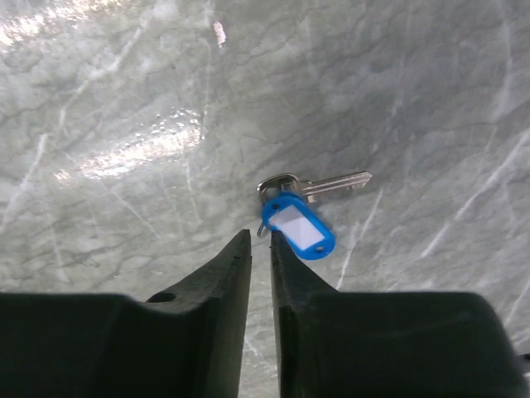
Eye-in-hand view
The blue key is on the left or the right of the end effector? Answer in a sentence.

Horizontally, the blue key is offset from the gripper to the right.

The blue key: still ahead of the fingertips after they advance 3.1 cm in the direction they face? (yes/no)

no

